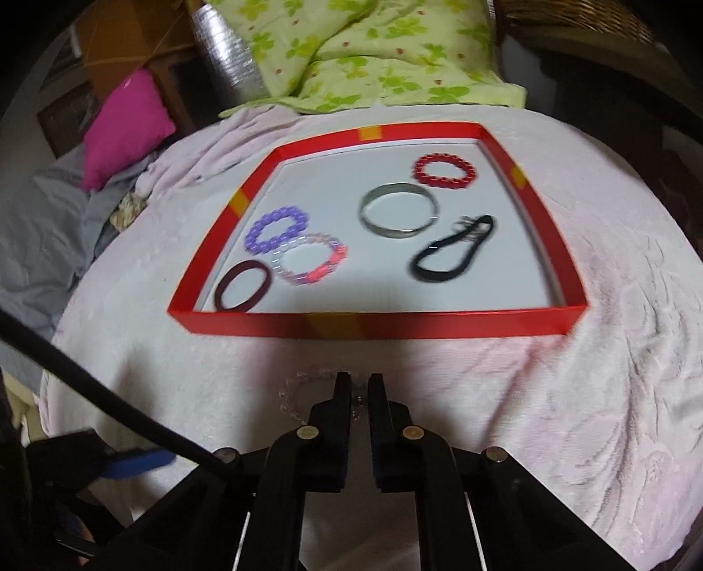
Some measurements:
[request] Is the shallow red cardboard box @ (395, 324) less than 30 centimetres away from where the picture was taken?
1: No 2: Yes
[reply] 2: Yes
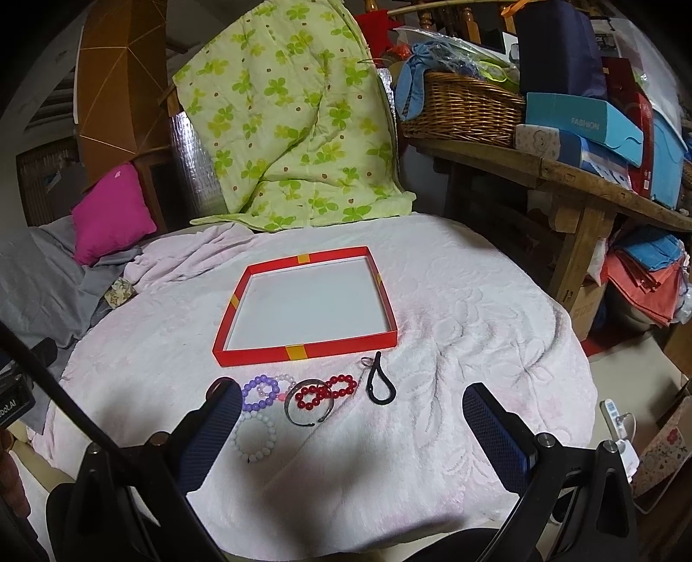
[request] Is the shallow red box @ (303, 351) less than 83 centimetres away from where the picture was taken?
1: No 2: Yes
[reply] 2: Yes
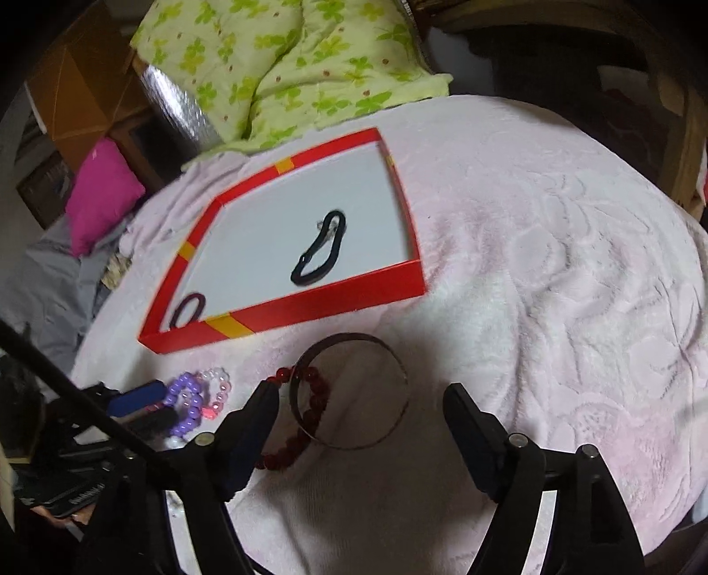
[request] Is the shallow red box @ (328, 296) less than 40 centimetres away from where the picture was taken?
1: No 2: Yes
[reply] 2: Yes
